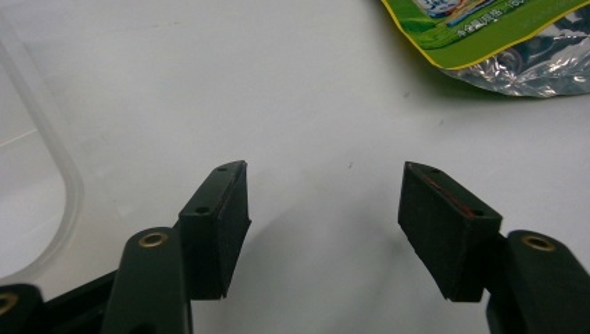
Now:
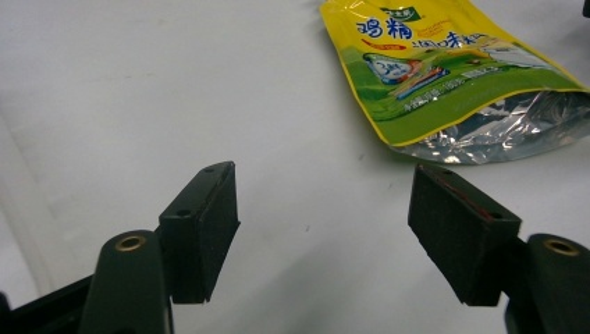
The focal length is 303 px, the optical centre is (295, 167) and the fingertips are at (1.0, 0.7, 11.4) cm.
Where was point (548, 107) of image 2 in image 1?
out of view
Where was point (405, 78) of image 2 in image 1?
[454, 10]
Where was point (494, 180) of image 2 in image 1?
[563, 116]
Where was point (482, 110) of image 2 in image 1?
[553, 29]
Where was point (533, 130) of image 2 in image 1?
out of view
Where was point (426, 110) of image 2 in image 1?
[485, 32]
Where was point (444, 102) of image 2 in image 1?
[508, 21]
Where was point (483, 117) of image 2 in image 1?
[553, 41]
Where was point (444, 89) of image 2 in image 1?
[507, 8]
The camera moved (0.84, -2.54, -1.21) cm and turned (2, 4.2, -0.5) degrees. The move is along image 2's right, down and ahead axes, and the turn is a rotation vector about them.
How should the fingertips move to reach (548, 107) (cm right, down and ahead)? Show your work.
Same point in image 1: out of view, so can't triangulate
Depth by eye ≈ 16.0 cm
Right of the camera ≈ 13.6 cm
Down from the camera ≈ -3.2 cm
From the fingertips = (right, down, depth) − fingertips = (13.6, -3.2, 16.0) − (1.0, 0.7, 11.4) = (12.6, -3.9, 4.6) cm
If I closed now, would that point be between the fingertips? no
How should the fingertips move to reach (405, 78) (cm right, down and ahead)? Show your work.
Same point in image 1: (454, 10)
Lens distortion: small
With the camera's turn undone = (454, 10) rotated by (-2, -4.2, 0.5) degrees = (426, 29)
Parallax in y = 29 − 78 = -49 px
Pixels from centre = 29 − 167 = -138 px
Depth = (focal length × move down − pixels from centre × move ahead) ÷ parallax = (303 × (-2.54) − (-138) × (-1.21)) ÷ (-49) = (-769.62 − 166.98) ÷ (-49) = -936.6 ÷ (-49) = 19.1 cm
Right of the camera = (x − centre x) × depth ÷ focal length = (405 − 295) × 19.1 ÷ 303 = 6.9 cm
Down from the camera = (y − centre y) × depth ÷ focal length = (78 − 167) × 19.1 ÷ 303 = -5.6 cm
From the fingertips = (right, down, depth) − fingertips = (6.9, -5.6, 19.1) − (1.0, 0.7, 11.4) = (5.9, -6.3, 7.7) cm
If I closed now, would that point be between the fingertips? no
